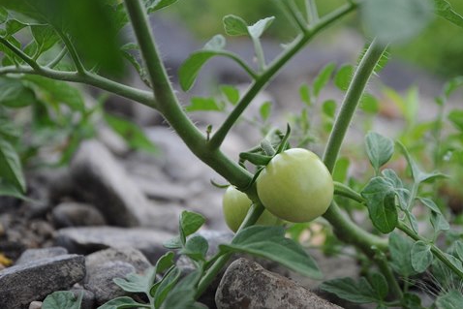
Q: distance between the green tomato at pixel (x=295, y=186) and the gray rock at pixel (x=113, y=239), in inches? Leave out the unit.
7.8
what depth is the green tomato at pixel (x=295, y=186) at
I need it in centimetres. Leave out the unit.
39.2
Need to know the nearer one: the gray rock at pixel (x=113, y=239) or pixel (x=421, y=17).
pixel (x=421, y=17)
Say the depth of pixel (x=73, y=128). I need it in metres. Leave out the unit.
0.702
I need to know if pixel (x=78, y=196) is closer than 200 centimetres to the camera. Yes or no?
Yes.
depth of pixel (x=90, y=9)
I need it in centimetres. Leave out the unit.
30.3
